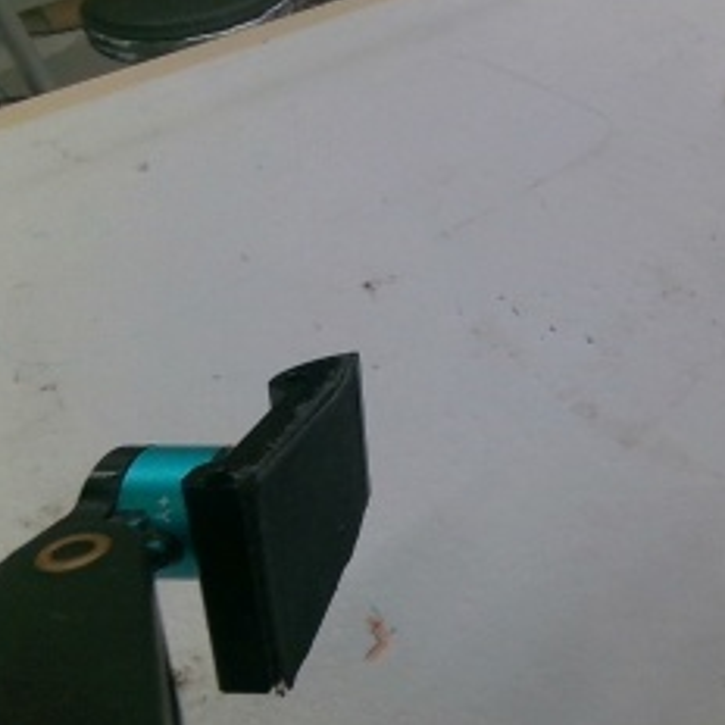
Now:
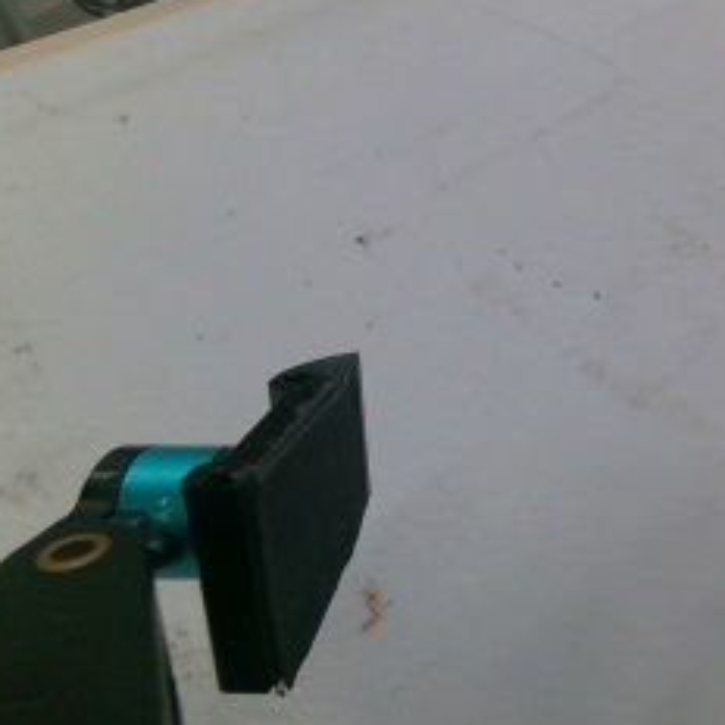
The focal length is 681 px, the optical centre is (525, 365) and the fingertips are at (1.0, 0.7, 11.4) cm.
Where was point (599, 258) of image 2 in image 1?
[592, 304]
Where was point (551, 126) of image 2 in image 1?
[548, 177]
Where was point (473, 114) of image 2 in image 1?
[475, 164]
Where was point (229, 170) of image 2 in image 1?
[244, 217]
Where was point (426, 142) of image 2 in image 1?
[430, 191]
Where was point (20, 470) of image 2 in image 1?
[46, 503]
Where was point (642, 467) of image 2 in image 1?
[630, 503]
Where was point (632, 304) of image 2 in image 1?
[623, 348]
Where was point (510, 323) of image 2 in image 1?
[508, 366]
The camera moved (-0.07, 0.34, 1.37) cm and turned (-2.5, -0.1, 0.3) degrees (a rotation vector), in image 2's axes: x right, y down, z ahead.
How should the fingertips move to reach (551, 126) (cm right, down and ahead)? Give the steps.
Same point in image 1: (548, 177)
Lens distortion: small
Without the rotation = (548, 177) rotated by (2.5, 0.1, -0.3) degrees = (548, 144)
Shift in y = 144 - 126 = 18 px
Pixels from centre = 144 - 365 = -221 px
Depth = (focal length * move down - pixels from centre * move ahead) / shift = (681 * 0.34 - (-221) * 1.37) / 18 = (231.54 - (-302.77)) / 18 = 534.31 / 18 = 29.7 cm
Right of the camera = (x - centre x) * depth / focal length = (551 - 525) * 29.7 / 681 = 1.1 cm
Down from the camera = (y - centre y) * depth / focal length = (126 - 365) * 29.7 / 681 = -10.4 cm
From the fingertips = (right, down, depth) - fingertips = (1.1, -10.4, 29.7) - (1.0, 0.7, 11.4) = (0.1, -11.1, 18.3) cm
Between the fingers? no
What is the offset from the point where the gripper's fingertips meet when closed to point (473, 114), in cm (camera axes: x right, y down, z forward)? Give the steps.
Same point in image 1: (475, 164)
Lens distortion: small
Without the rotation = (475, 164) rotated by (2.5, 0.1, -0.3) degrees = (474, 132)
Shift in y = 132 - 114 = 18 px
Pixels from centre = 132 - 365 = -233 px
Depth = (focal length * move down - pixels from centre * move ahead) / shift = (681 * 0.34 - (-233) * 1.37) / 18 = (231.54 - (-319.21)) / 18 = 550.75 / 18 = 30.6 cm
Right of the camera = (x - centre x) * depth / focal length = (473 - 525) * 30.6 / 681 = -2.3 cm
Down from the camera = (y - centre y) * depth / focal length = (114 - 365) * 30.6 / 681 = -11.3 cm
From the fingertips = (right, down, depth) - fingertips = (-2.3, -11.3, 30.6) - (1.0, 0.7, 11.4) = (-3.3, -12.0, 19.2) cm
Between the fingers? no
